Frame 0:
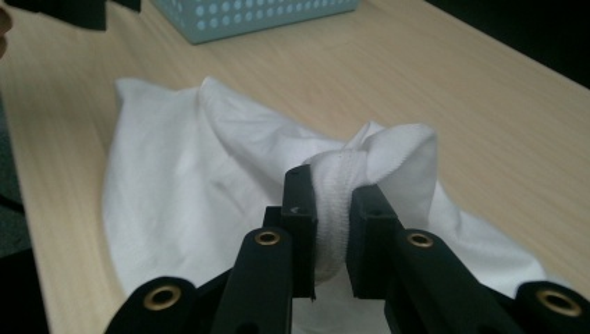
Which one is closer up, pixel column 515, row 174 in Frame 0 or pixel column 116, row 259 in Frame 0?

Pixel column 116, row 259 in Frame 0

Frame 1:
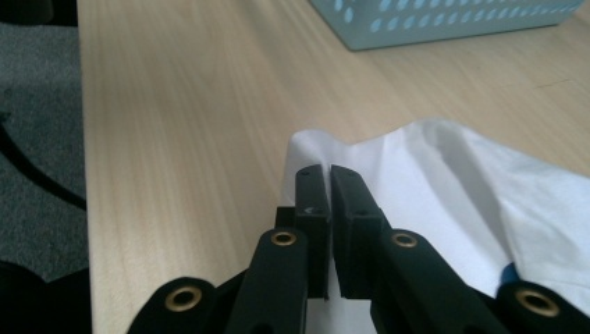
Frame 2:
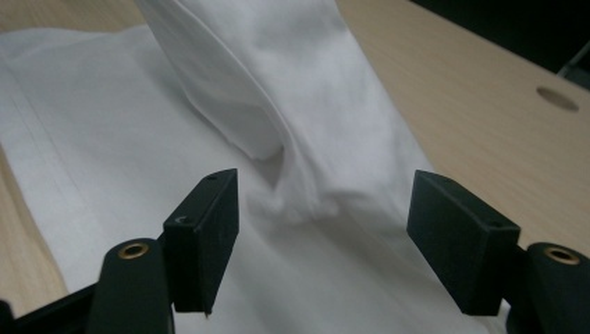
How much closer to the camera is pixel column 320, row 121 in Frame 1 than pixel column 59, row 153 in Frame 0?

4.3 centimetres

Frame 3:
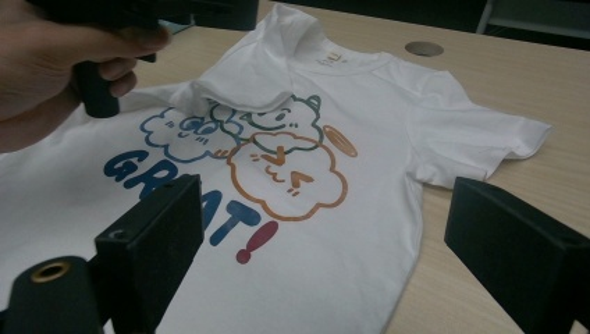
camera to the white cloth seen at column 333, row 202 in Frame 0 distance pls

9.5 centimetres

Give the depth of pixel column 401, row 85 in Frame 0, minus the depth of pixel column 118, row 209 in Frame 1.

21.6 centimetres

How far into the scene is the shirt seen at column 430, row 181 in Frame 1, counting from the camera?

16.7 centimetres

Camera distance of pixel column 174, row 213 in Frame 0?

19.7 centimetres

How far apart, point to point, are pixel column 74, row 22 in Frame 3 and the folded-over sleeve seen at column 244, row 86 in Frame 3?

18.1 centimetres

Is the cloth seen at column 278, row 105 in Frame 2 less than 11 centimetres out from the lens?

No

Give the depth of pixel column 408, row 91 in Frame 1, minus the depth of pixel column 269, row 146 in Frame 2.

2.9 centimetres

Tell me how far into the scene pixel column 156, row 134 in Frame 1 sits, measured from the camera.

15.4 centimetres

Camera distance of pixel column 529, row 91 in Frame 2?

36.1 centimetres

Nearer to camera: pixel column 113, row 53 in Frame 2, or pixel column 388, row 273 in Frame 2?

Pixel column 388, row 273 in Frame 2

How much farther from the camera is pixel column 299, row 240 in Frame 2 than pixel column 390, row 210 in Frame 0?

7.9 centimetres

